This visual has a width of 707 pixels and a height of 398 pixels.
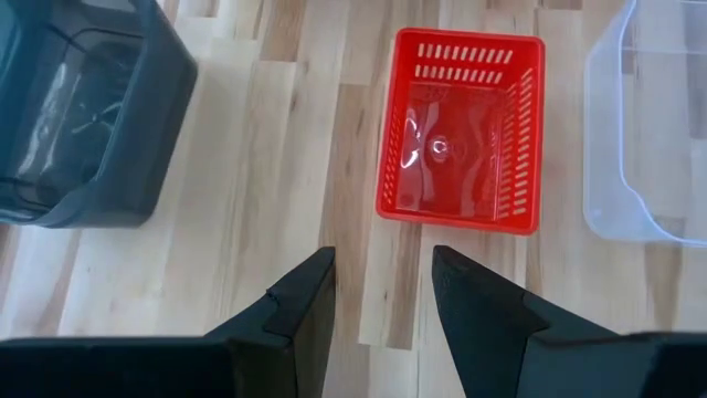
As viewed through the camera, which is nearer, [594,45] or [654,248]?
[654,248]

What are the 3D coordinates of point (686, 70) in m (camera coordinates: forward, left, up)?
(0.319, -0.298, 0.119)

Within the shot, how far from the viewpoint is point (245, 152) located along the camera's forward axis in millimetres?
336

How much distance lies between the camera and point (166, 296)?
0.317 metres

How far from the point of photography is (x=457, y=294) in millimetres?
85

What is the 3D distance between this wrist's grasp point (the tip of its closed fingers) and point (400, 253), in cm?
20.3

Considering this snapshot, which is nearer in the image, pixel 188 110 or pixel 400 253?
pixel 400 253

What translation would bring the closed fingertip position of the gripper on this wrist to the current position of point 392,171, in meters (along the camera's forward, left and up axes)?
(0.184, -0.020, 0.044)

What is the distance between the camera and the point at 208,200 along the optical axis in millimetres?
330

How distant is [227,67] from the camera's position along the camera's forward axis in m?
0.353

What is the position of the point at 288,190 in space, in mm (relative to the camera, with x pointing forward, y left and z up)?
(326, 61, 10)

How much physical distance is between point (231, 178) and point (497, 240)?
244 mm

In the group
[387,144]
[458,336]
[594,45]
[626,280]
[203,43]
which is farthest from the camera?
[203,43]

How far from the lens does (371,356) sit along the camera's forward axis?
296 millimetres

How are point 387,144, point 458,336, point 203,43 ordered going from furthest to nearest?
point 203,43 > point 387,144 > point 458,336

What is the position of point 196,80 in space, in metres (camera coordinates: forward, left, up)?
(0.352, 0.159, 0.121)

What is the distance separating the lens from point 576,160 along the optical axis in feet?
1.024

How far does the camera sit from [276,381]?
4.9 cm

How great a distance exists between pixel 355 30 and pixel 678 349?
1.201 ft

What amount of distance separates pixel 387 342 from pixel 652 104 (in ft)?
1.032

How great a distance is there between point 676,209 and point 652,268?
55mm

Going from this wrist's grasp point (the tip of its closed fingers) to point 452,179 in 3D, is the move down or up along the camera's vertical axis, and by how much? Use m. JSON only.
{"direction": "up", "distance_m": 0.039}

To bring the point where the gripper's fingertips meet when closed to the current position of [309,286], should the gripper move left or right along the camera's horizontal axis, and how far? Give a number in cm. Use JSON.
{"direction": "left", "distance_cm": 2.0}

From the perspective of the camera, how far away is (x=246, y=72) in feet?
1.150

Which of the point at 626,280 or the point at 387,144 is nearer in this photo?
the point at 387,144

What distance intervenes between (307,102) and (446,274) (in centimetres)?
28.2
